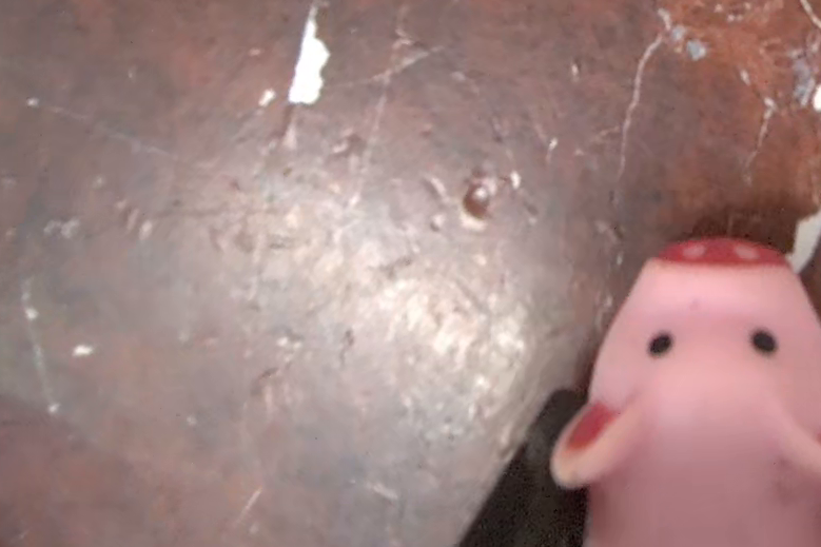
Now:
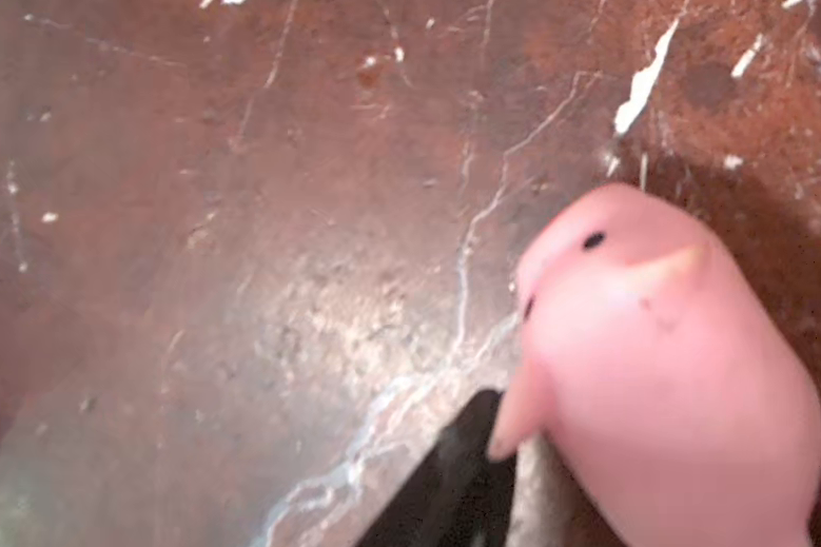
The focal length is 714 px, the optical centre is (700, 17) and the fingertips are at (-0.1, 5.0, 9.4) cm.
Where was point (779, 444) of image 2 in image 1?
out of view
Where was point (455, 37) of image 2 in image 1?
[584, 163]
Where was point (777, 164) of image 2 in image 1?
out of view
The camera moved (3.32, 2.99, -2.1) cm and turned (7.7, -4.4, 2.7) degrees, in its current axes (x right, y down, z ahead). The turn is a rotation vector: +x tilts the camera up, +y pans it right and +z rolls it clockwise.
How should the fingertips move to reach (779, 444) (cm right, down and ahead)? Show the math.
Match in image 1: out of view, so can't triangulate
Depth ≈ 8.6 cm
Right of the camera ≈ 1.0 cm
Down from the camera ≈ 4.8 cm
From the fingertips = (right, down, depth) - fingertips = (1.0, 4.8, 8.6) - (-0.1, 5.0, 9.4) = (1.1, -0.2, -0.8) cm
Would closing now pinch that exact spot? yes
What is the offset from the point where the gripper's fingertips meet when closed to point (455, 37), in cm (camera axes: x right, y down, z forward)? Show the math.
Match in image 1: (584, 163)
Lens distortion: small
With the camera's turn undone = (584, 163) rotated by (-7.7, 4.4, -2.7) degrees = (646, 269)
Disparity in y = 269 - 37 = 232 px
Pixels from centre = 269 - 17 = 252 px
Depth = (focal length × move down - pixels from centre × move ahead) / disparity = (714 × 2.99 - 252 × (-2.1)) / 232 = (2134.86 - (-529.2)) / 232 = 2664.06 / 232 = 11.5 cm
Right of the camera = (x - centre x) × depth / focal length = (455 - 700) × 11.5 / 714 = -3.9 cm
Down from the camera = (y - centre y) × depth / focal length = (37 - 17) × 11.5 / 714 = 0.3 cm
From the fingertips = (right, down, depth) - fingertips = (-3.9, 0.3, 11.5) - (-0.1, 5.0, 9.4) = (-3.8, -4.7, 2.1) cm
Would closing now pinch that exact spot? no
